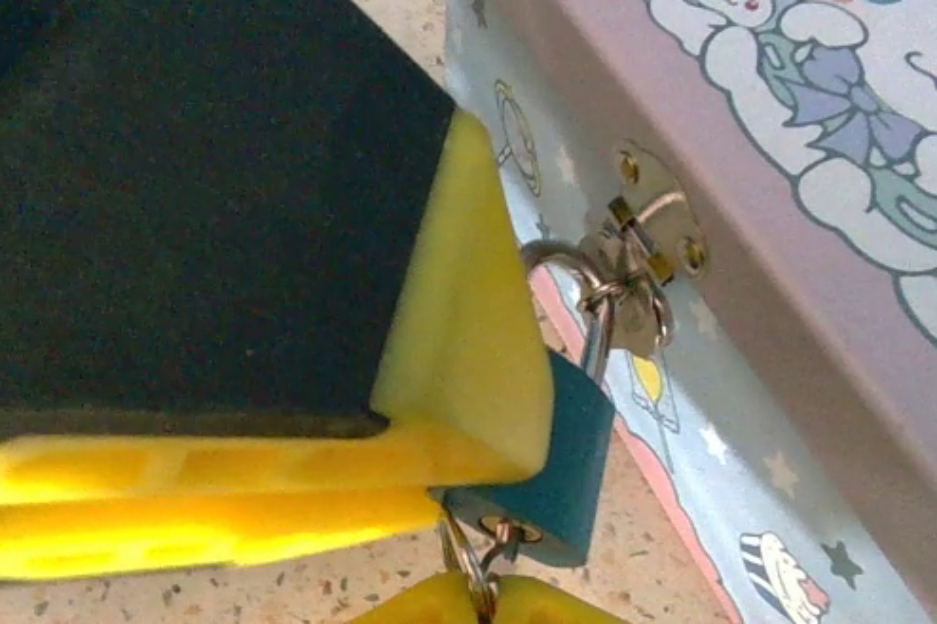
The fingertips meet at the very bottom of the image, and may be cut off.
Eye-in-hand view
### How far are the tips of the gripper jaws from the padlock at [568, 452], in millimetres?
24 mm

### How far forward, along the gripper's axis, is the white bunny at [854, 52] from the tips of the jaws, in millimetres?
38 mm

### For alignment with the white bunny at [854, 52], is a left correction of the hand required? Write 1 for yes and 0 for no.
0

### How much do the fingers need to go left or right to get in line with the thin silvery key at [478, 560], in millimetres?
Left by 1 mm

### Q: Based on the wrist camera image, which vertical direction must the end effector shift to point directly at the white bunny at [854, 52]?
Up

